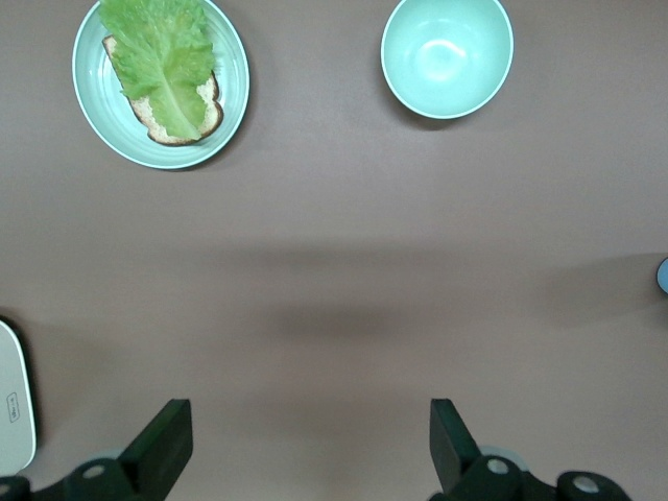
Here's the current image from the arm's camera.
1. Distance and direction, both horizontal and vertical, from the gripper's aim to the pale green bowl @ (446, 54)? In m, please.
0.131 m right; 0.260 m up.
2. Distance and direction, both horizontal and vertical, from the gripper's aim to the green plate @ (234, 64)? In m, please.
0.108 m left; 0.254 m up.
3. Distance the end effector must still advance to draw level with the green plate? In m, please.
0.320 m.
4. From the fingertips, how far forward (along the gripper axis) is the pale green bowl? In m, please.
0.309 m.
